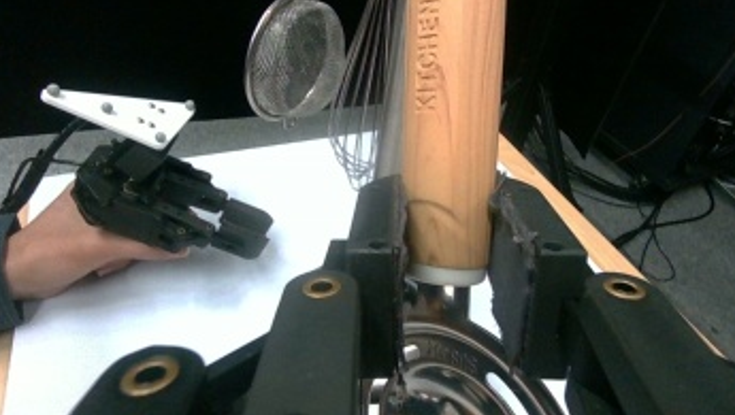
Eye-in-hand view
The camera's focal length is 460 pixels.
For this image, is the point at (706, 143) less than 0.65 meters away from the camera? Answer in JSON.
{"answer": false}
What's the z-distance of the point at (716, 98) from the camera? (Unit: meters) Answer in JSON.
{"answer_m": 1.236}
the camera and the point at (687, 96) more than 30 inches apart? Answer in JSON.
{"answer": true}
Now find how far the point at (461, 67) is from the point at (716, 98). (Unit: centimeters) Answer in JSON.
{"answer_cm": 152.9}
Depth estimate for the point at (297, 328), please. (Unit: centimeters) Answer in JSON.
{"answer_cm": 6.4}
